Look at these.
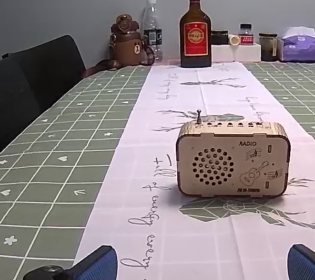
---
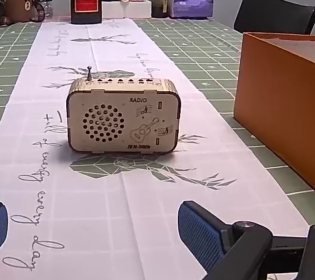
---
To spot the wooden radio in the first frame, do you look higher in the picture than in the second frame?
no
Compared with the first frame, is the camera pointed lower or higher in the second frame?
lower
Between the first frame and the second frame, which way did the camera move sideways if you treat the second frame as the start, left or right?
left
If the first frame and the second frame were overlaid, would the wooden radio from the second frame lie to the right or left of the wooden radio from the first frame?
left
